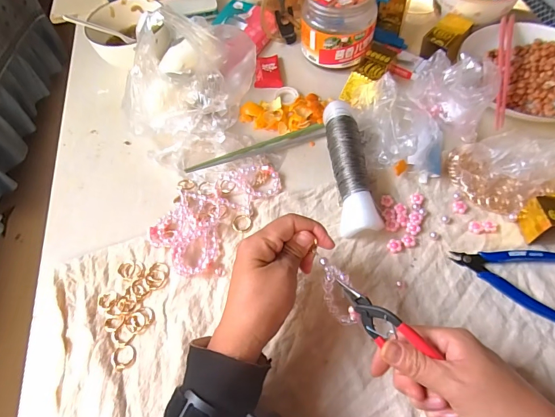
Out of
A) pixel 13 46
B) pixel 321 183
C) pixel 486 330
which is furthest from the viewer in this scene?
pixel 13 46

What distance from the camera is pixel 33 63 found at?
1.215m

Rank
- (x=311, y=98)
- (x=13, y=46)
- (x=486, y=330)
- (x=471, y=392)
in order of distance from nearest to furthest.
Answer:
(x=471, y=392), (x=486, y=330), (x=311, y=98), (x=13, y=46)

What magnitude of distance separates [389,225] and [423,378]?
0.182 m

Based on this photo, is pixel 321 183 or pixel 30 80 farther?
pixel 30 80

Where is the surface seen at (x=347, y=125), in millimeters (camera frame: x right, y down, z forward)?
(88, -104, 454)

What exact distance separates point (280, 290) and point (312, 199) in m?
0.177

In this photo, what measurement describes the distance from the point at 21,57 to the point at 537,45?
1.385m

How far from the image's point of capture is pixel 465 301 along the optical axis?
37.7 centimetres

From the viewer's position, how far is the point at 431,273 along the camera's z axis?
394mm

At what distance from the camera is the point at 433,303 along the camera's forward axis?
1.241 ft

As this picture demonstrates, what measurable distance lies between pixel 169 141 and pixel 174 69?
104mm

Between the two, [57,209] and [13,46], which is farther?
[13,46]

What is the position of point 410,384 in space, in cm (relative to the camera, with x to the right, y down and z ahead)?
(11.2, 14.8, 30.5)

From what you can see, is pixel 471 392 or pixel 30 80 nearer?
pixel 471 392

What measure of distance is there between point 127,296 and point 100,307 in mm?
31

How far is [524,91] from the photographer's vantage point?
50.5 cm

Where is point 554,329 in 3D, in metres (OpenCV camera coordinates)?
(0.275, 0.120, 0.358)

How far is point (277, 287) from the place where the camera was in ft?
0.981

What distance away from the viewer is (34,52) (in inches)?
48.32

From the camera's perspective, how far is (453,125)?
1.548 ft

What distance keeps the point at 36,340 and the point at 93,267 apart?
0.090 metres

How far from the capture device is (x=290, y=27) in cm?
60.0
